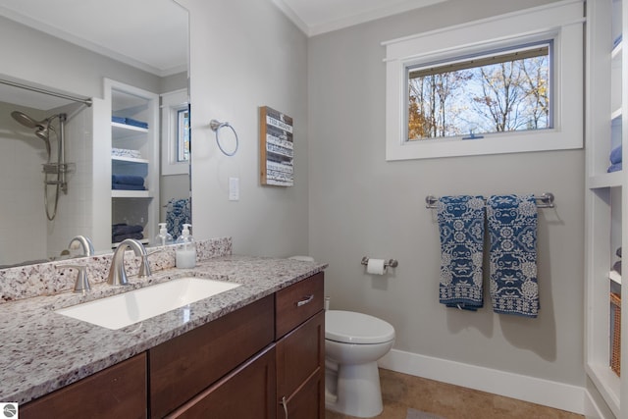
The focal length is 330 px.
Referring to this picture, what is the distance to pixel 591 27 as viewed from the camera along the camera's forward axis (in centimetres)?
172

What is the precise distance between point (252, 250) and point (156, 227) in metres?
0.64

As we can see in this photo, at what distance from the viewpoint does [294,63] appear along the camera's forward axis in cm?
240

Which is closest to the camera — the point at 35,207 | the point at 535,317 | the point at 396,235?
the point at 35,207

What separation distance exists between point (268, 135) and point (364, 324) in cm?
126

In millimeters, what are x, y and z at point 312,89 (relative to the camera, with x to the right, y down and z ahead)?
(-12, -941, 2555)

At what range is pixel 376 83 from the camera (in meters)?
2.32

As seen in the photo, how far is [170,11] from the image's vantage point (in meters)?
1.44

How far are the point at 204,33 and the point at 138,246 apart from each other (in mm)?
1101

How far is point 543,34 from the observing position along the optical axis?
1.92 m

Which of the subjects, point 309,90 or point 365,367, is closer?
point 365,367

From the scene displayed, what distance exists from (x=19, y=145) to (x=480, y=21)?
2.40 m

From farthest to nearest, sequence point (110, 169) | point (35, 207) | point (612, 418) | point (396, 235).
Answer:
point (396, 235) → point (612, 418) → point (110, 169) → point (35, 207)

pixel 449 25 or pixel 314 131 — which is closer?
pixel 449 25

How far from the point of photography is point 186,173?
4.95ft

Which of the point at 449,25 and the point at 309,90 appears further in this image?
the point at 309,90

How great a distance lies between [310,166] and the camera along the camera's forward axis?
101 inches

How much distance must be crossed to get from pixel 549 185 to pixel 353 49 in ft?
5.18

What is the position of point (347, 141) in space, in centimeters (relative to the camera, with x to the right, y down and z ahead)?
(25, -50, 242)

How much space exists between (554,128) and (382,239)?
1232mm

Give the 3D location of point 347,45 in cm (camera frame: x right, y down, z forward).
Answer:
(25, -122, 241)

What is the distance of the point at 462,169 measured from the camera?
2092mm

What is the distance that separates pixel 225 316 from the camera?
2.92 feet
